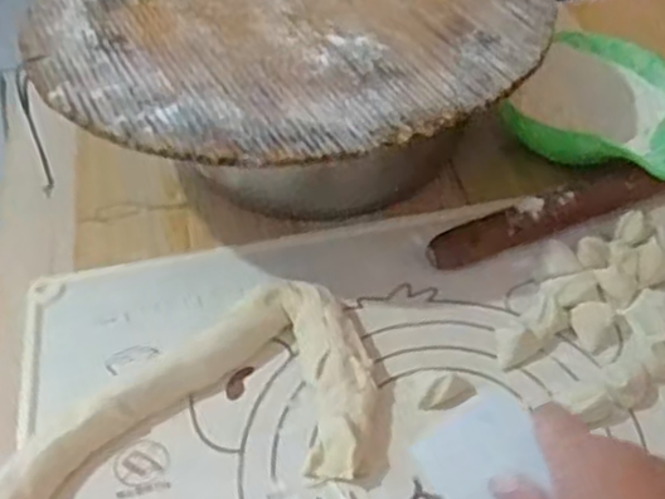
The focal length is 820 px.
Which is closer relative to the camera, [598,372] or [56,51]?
[598,372]

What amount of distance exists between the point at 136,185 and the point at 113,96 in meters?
0.148

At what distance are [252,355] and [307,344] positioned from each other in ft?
0.137

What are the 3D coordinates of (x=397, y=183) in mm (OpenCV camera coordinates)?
(51, -50, 629)

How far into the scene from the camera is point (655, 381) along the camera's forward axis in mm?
497

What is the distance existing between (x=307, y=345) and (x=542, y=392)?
149 mm

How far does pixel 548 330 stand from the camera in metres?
0.516

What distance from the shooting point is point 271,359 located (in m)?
0.532

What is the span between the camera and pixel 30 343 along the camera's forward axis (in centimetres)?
55.7

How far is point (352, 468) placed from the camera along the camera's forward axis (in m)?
0.454

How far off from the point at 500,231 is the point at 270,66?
0.191 m

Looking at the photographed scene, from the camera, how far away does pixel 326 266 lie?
583 mm

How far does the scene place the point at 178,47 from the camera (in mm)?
561

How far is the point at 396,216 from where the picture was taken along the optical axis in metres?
0.637

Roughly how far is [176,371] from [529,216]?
26.1 centimetres

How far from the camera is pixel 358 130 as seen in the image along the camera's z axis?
0.486 m

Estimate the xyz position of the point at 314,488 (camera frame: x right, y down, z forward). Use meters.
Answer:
(-0.009, 0.134, 0.461)

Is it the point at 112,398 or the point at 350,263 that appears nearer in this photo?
the point at 112,398

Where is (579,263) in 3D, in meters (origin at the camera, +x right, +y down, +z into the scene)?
(0.172, 0.010, 0.556)

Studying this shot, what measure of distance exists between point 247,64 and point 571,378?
288 mm

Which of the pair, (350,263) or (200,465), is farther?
(350,263)
